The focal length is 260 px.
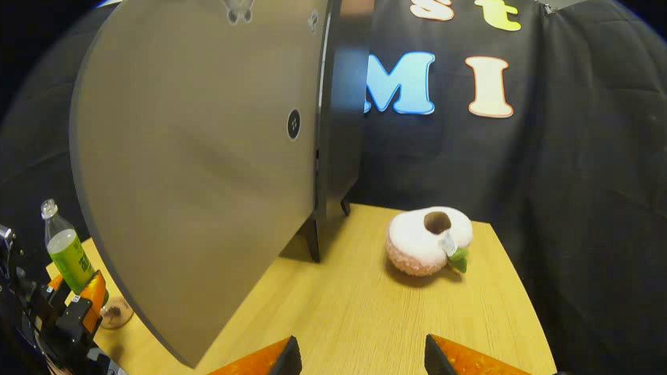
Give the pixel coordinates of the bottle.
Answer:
(64,249)

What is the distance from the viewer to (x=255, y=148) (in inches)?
9.21

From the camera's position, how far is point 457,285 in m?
0.403

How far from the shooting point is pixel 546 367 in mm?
172

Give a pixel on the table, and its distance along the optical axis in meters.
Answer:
(374, 317), 0.341 meters

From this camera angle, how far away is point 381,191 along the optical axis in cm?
86.4

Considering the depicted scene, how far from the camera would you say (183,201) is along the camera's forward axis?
0.489 feet

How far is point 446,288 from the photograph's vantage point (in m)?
0.399

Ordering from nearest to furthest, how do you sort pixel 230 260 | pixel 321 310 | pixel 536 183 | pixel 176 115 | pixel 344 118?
pixel 176 115 → pixel 230 260 → pixel 321 310 → pixel 344 118 → pixel 536 183

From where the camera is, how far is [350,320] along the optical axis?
0.336 m

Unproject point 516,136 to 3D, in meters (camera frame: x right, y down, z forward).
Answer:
(0.609, -0.232, 0.684)

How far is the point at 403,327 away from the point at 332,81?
44.6 cm

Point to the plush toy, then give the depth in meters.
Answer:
(428,241), 0.411 meters

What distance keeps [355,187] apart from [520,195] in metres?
0.599

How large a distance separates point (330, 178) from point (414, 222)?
0.182 meters

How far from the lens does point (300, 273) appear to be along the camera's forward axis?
45.6 centimetres

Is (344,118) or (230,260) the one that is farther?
(344,118)

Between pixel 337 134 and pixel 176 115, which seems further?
pixel 337 134

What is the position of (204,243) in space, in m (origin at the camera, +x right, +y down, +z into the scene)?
(-0.100, 0.044, 0.172)

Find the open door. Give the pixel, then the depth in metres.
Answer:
[199,166], 0.164 metres

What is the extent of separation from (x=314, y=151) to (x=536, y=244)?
0.788 metres
